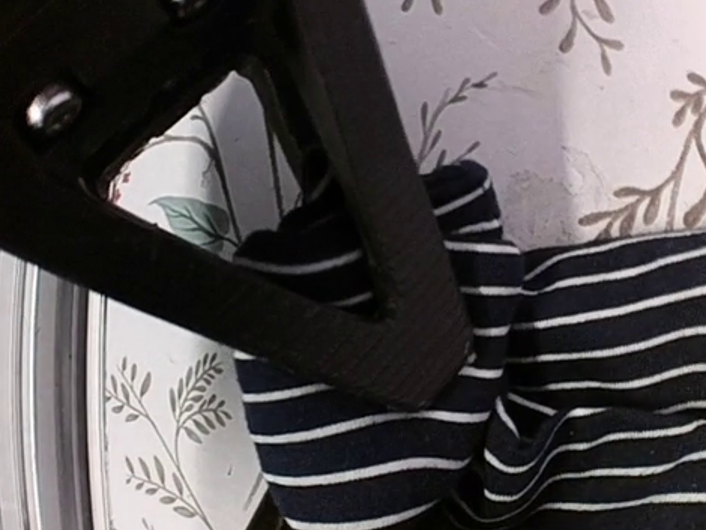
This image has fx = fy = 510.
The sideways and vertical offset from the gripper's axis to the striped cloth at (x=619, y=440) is 4.8 cm right and 2.1 cm up.
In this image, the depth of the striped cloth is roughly 7.6 cm.
